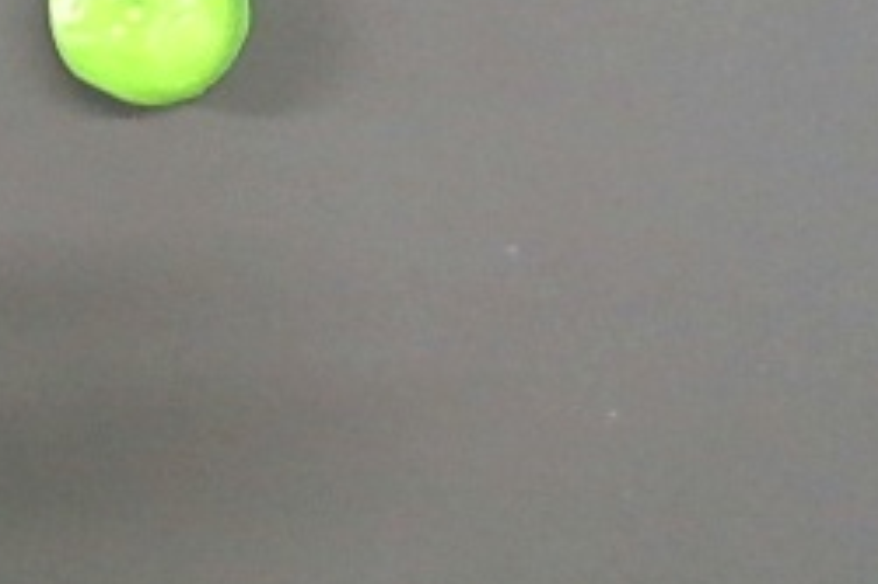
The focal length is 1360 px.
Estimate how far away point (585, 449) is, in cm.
59.3
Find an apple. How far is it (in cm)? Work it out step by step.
Location: (152, 1)
Opposite edges: (47, 5), (250, 5)
Size in the image = 250 − 47 = 203 px
True size ≈ 7.6 cm
Depth = focal length × true size ÷ size in the image = 1360 × 7.6 ÷ 203 = 50.9 cm
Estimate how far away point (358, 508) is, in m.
0.603
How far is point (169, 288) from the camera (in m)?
0.584
